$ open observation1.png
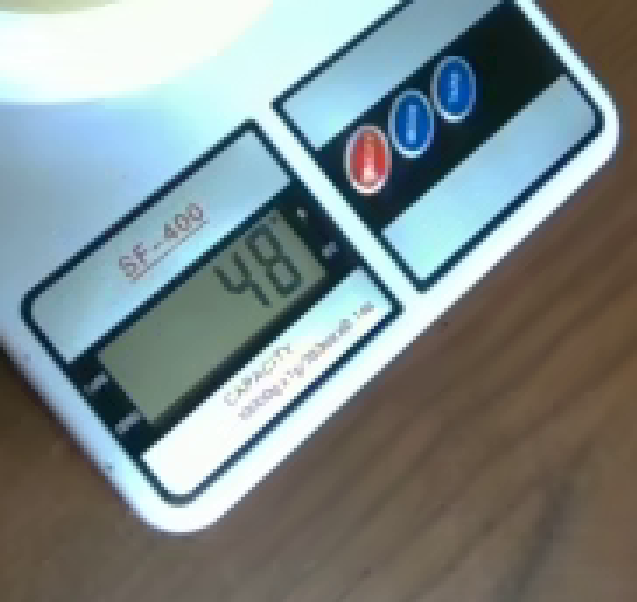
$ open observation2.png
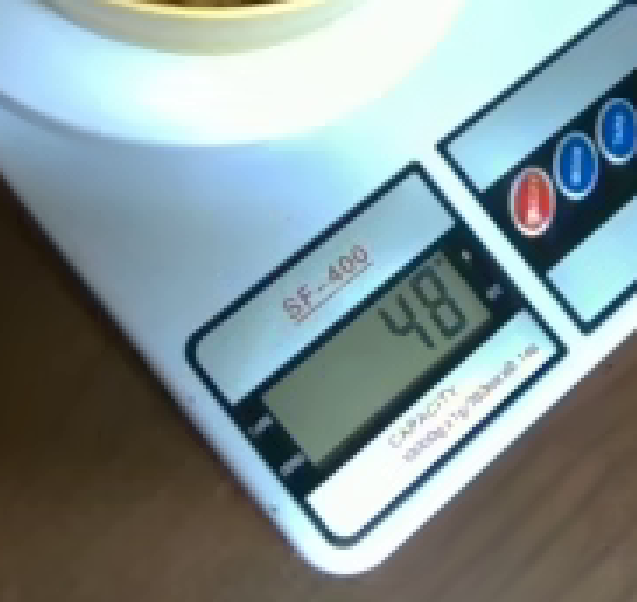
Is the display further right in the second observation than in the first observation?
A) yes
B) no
A
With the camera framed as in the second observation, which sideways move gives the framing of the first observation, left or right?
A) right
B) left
A
